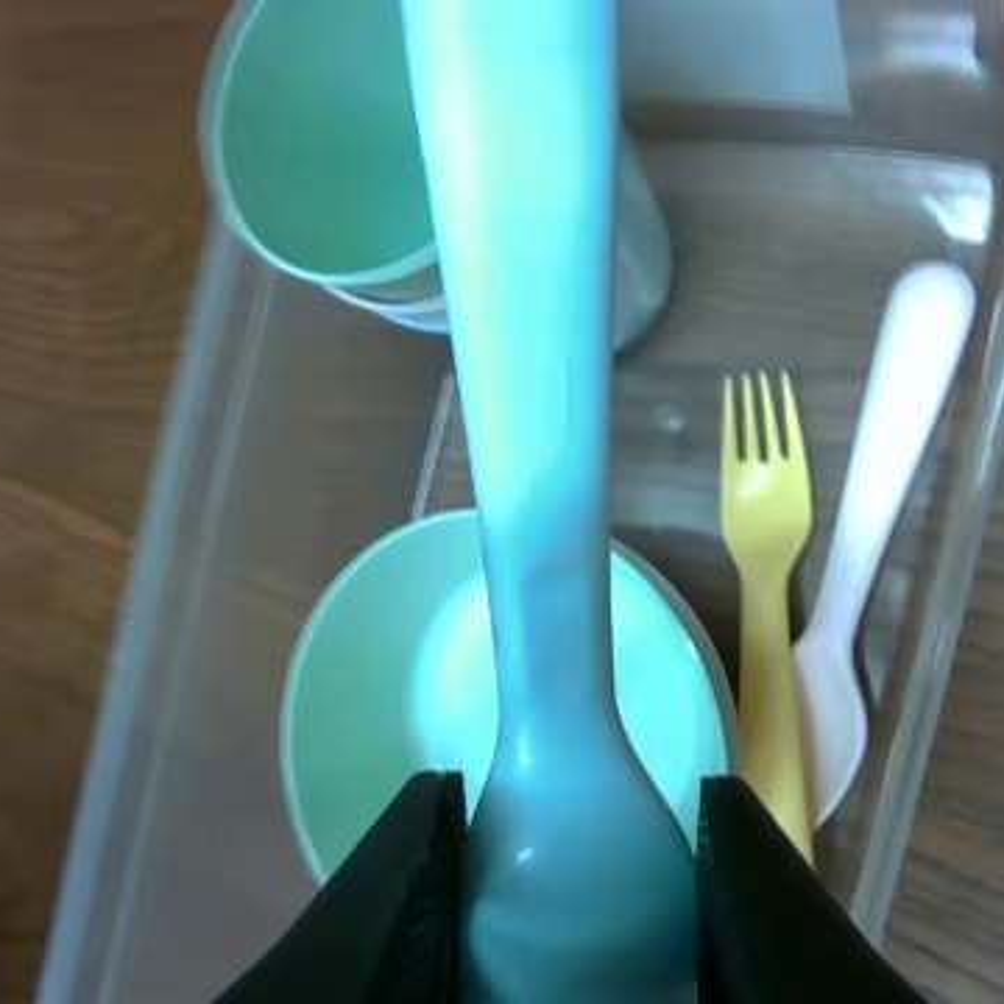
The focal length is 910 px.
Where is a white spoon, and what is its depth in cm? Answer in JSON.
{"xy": [930, 310], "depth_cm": 24.0}
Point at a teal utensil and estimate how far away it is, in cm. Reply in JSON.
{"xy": [575, 874], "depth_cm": 8.3}
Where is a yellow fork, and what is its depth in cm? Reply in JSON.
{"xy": [762, 472], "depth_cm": 26.1}
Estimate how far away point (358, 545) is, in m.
0.321
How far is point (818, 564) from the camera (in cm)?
25.7
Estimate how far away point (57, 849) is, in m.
0.369
